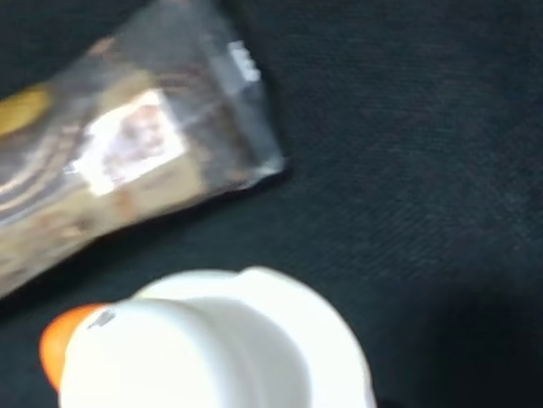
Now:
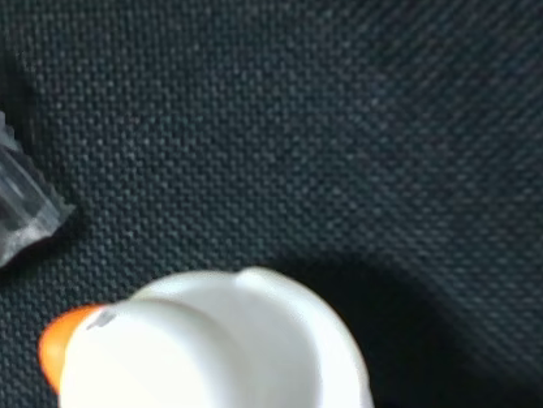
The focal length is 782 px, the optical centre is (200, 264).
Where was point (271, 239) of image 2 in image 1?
[413, 192]
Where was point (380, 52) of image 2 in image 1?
[503, 81]
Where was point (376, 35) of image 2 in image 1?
[502, 70]
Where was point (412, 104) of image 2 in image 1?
[516, 115]
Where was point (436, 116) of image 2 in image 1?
[530, 125]
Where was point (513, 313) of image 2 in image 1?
out of view
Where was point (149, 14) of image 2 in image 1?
[355, 41]
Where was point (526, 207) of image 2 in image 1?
out of view
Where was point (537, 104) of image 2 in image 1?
out of view
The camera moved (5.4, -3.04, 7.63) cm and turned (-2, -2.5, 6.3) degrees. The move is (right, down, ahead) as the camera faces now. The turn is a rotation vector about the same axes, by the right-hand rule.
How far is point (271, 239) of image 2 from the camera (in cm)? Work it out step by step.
Same point in image 1: (413, 192)
Lens distortion: small
Without the rotation = (413, 192) rotated by (2, 2.5, -6.3) degrees = (440, 138)
Parallax in x = 440 - 271 = 169 px
Pixels from centre = 440 - 200 = 240 px
Depth = (focal length * move right - pixels from centre * move ahead) / parallax = (782 * 5.4 - 240 * 7.63) / 169 = (4222.8 - 1831.2) / 169 = 2391.6 / 169 = 14.2 cm
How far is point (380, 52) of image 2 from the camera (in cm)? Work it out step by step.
Same point in image 1: (503, 81)
Lens distortion: small
Without the rotation = (503, 81) rotated by (2, 2.5, -6.3) degrees = (522, 13)
Parallax in x = 522 - 380 = 142 px
Pixels from centre = 522 - 200 = 322 px
Depth = (focal length * move right - pixels from centre * move ahead) / parallax = (782 * 5.4 - 322 * 7.63) / 142 = (4222.8 - 2456.86) / 142 = 1765.94 / 142 = 12.4 cm
